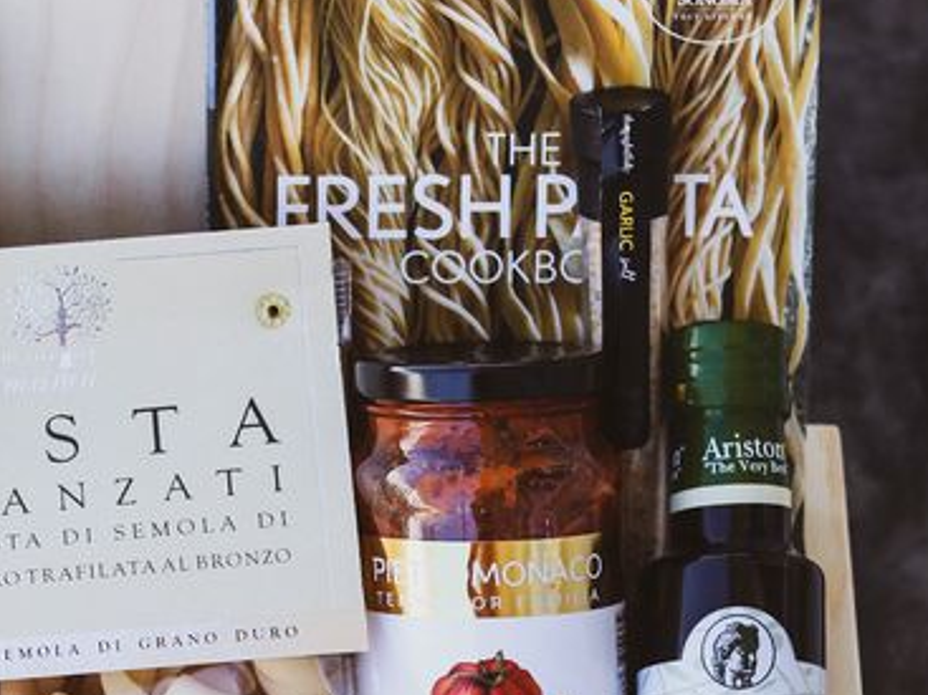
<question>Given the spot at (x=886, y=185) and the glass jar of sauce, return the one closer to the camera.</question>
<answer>The closer one is the glass jar of sauce.</answer>
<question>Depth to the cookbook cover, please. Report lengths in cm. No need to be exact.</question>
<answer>I'd say 83 cm.</answer>
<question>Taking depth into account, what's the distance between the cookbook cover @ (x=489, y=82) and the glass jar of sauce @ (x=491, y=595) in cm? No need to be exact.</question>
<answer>roughly 15 cm</answer>
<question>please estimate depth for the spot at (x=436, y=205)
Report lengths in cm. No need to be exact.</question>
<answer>Maybe 83 cm.</answer>
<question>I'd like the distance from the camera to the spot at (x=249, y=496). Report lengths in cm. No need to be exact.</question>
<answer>The camera is 79 cm from the spot at (x=249, y=496).</answer>
